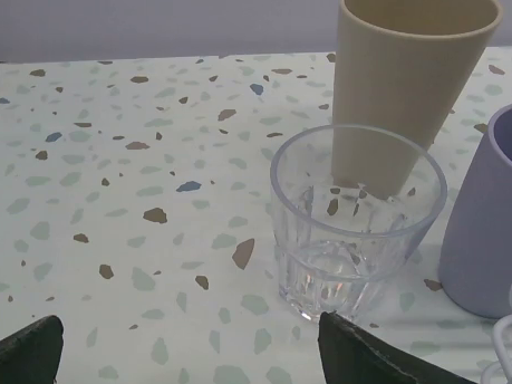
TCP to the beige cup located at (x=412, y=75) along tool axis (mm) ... 146
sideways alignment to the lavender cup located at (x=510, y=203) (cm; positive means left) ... -14.0
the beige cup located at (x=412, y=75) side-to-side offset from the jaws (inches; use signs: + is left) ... -4.6
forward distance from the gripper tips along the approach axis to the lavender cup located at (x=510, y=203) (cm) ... 6.3
